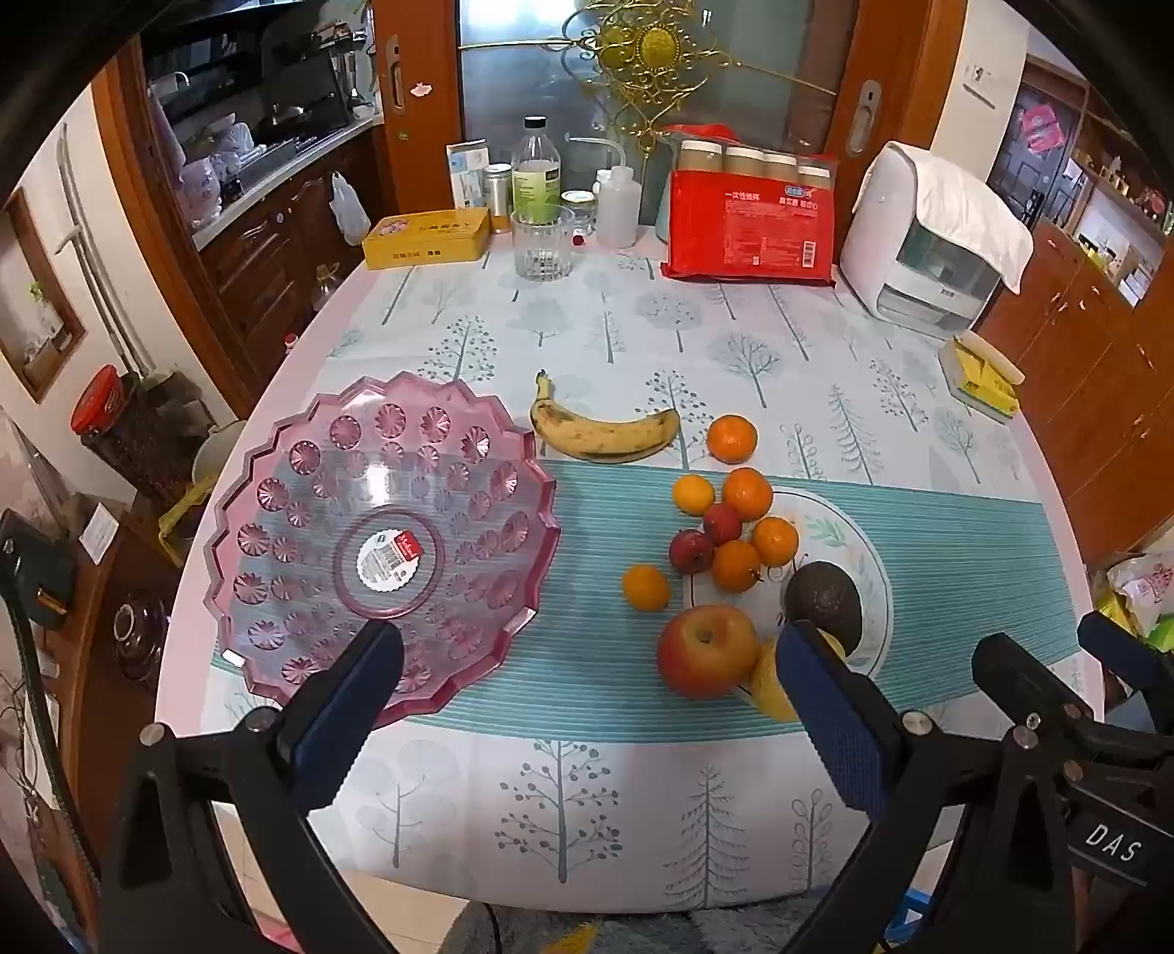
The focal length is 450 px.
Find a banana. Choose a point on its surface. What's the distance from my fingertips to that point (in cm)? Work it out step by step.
Where the fingertips would meet: pixel (583, 615), depth ~ 13.1 cm
Banana: pixel (601, 442), depth ~ 37.7 cm
Ahead = object depth - fingertip depth = 37.7 - 13.1 = 24.6 cm
Right of the fingertips ~ 1.4 cm
Down from the fingertips ~ -8.1 cm
Total distance = sqrt(ahead**2 + right**2 + down**2) = sqrt(24.6**2 + 1.4**2 + (-8.1)**2) = 25.9 cm
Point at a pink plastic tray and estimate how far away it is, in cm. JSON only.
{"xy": [401, 501], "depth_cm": 36.3}
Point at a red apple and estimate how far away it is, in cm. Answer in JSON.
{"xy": [706, 650], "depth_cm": 26.5}
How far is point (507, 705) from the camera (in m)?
0.289
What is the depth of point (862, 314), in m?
0.581
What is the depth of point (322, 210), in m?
1.284
